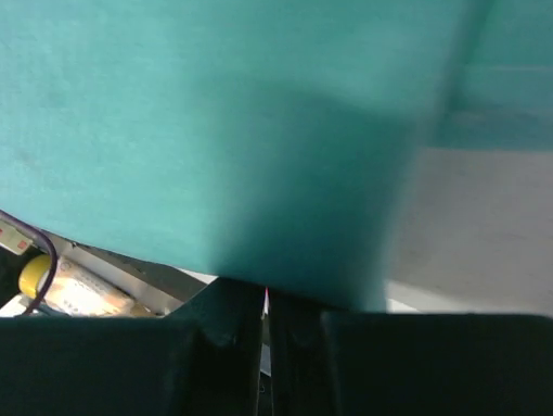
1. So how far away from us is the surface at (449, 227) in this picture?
89 mm from the camera.
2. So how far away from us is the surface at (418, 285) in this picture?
121 mm from the camera.
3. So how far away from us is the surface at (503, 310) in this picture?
109 mm from the camera.
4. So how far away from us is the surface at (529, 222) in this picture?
75 mm from the camera.
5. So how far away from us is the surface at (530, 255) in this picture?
83 mm from the camera.
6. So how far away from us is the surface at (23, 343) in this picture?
32 mm from the camera.
